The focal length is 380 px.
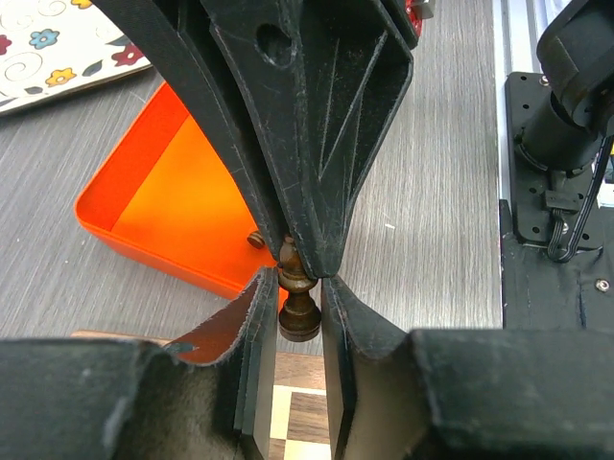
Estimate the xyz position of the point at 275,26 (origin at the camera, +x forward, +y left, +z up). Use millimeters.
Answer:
(78, 7, 43)

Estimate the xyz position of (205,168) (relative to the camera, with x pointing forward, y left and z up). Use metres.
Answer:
(0.371, 0.100, 0.063)

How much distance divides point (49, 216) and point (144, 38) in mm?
337

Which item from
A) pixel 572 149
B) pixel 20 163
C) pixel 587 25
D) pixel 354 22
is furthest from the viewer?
pixel 20 163

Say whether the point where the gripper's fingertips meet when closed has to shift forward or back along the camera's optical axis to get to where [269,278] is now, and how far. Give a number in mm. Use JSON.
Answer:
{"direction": "back", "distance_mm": 20}

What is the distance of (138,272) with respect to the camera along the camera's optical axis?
0.328 meters

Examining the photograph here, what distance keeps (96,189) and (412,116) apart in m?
0.307

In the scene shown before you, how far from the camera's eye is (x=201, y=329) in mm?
87

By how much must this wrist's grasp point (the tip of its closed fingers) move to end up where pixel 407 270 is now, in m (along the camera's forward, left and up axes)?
(0.170, -0.088, -0.015)

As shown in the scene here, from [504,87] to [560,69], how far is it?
0.148m

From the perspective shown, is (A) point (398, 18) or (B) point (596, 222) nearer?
(A) point (398, 18)

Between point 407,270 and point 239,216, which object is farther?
point 239,216

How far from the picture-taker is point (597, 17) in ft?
0.801

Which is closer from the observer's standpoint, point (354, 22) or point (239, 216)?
point (354, 22)

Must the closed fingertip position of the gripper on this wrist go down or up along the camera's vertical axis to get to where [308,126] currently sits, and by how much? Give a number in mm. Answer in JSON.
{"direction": "up", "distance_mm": 46}

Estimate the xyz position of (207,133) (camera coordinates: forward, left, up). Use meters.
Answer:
(0.112, 0.030, 0.029)

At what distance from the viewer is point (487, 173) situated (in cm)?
35.7

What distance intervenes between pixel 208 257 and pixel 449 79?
319mm

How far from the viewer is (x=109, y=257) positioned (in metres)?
0.336

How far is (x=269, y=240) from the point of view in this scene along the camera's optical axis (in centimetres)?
13.2

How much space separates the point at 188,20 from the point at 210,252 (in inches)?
10.23

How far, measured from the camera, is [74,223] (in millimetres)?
352

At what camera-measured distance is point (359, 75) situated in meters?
0.108

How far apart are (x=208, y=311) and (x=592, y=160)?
0.363m

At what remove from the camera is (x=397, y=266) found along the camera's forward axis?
321 mm

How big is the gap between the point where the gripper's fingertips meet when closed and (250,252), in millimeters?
186

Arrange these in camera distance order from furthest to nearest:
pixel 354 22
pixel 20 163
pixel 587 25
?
pixel 20 163 → pixel 587 25 → pixel 354 22
